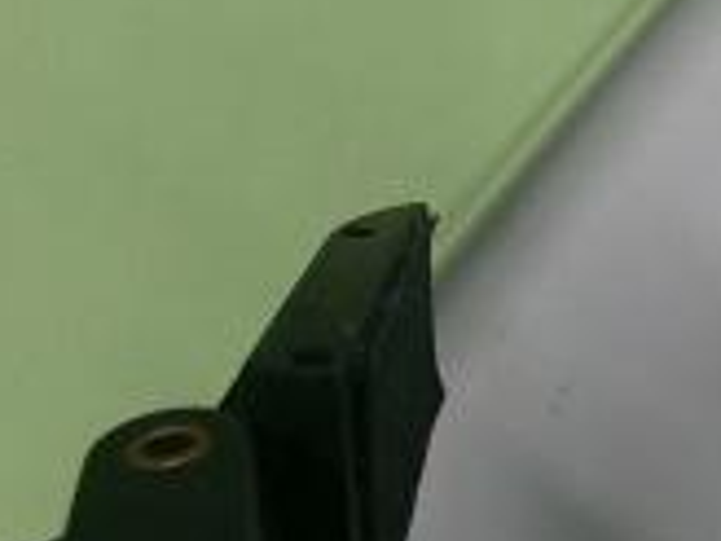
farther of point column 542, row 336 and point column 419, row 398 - Point column 542, row 336
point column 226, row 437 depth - 7.4 centimeters
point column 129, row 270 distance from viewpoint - 15.7 centimeters
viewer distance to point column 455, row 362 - 14.8 centimeters
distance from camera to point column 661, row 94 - 16.7 centimeters
